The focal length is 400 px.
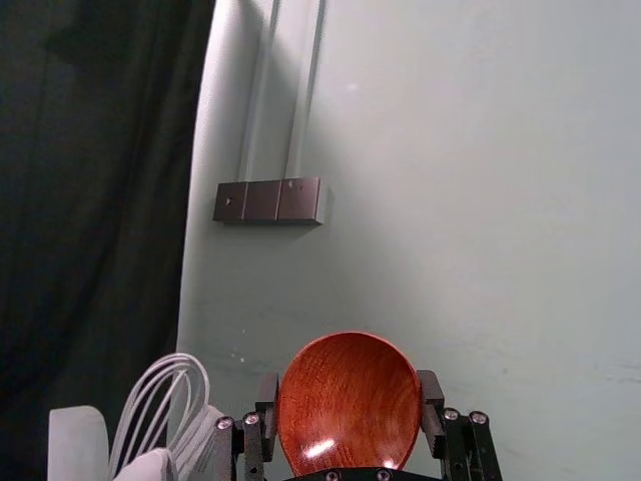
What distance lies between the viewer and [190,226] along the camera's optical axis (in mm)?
877

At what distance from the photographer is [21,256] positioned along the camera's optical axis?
687mm

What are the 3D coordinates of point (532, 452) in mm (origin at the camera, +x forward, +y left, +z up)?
(563, -306, -304)

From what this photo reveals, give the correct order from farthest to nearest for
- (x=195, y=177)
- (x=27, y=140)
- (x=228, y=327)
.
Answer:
(x=195, y=177) → (x=228, y=327) → (x=27, y=140)

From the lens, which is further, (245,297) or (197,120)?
(197,120)

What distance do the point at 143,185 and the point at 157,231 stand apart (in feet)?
0.346

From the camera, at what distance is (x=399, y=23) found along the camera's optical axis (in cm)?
78.7

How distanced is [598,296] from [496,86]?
0.378 m

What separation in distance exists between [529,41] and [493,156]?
208 millimetres

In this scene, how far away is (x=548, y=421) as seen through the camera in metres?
0.561

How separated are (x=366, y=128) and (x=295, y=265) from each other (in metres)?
0.307

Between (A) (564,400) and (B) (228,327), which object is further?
(B) (228,327)

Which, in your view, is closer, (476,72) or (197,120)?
(476,72)

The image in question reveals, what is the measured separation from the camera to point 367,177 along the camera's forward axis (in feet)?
2.508

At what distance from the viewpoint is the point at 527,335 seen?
593 millimetres

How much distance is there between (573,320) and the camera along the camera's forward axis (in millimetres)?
569

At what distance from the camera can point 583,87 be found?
61.4 centimetres

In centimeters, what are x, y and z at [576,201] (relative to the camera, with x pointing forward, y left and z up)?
(59.3, -38.9, 6.0)

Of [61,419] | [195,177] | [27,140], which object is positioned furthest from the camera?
[195,177]

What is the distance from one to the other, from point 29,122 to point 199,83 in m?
0.381

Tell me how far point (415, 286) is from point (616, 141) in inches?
14.63

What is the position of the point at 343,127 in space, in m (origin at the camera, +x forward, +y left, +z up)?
(0.809, -0.048, 0.233)

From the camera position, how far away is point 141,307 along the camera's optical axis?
2.728ft
